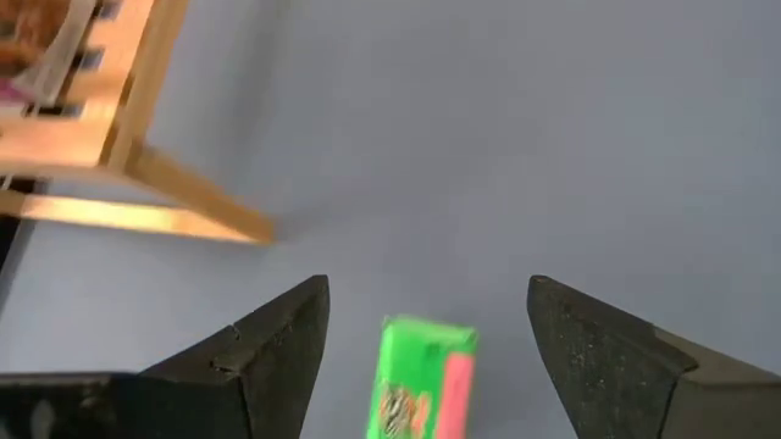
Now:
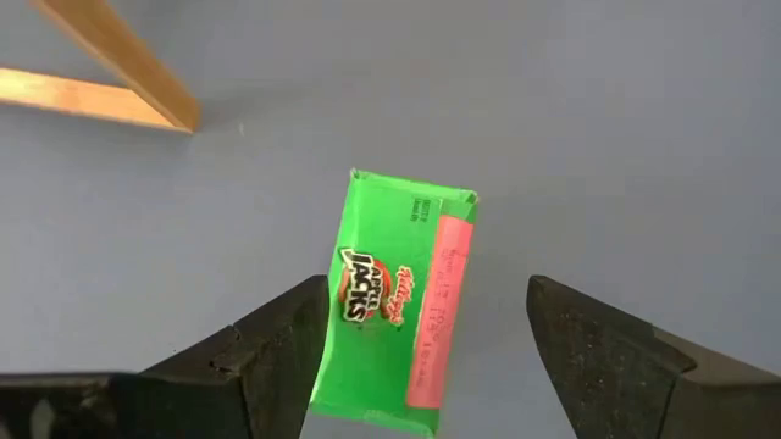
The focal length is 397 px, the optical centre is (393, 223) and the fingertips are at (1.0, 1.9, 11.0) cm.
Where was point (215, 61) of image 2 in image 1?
[279, 184]
